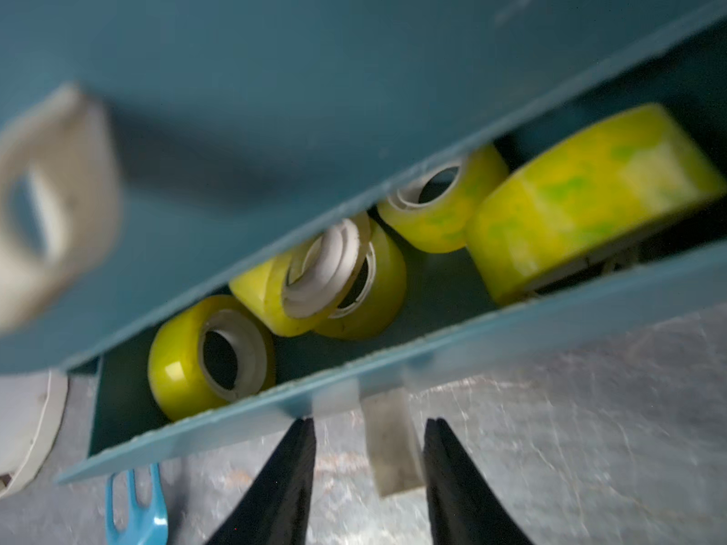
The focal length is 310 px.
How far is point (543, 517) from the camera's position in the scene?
14.8 cm

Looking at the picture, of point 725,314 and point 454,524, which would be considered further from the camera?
point 725,314

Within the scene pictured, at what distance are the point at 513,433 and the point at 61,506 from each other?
0.445m

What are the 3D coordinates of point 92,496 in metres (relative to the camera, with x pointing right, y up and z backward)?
(-0.262, -0.202, -0.302)

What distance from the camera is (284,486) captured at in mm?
67

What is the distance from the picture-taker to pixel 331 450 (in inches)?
8.03

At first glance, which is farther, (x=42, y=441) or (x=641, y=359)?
(x=42, y=441)

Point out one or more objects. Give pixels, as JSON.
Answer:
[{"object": "drawer", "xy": [542, 320]}]

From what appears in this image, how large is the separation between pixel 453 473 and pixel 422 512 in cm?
12.8

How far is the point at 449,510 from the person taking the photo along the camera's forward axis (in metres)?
0.072

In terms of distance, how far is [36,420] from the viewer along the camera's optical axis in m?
0.354

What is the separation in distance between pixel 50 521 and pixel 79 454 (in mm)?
63

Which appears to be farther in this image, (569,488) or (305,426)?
(569,488)

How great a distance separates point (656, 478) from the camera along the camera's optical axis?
13.4cm

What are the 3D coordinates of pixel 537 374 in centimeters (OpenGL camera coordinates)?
(9.2, -5.0, -16.3)

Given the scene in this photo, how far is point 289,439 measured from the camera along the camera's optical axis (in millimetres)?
82

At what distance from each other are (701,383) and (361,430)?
171mm

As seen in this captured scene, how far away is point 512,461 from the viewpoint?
0.521ft
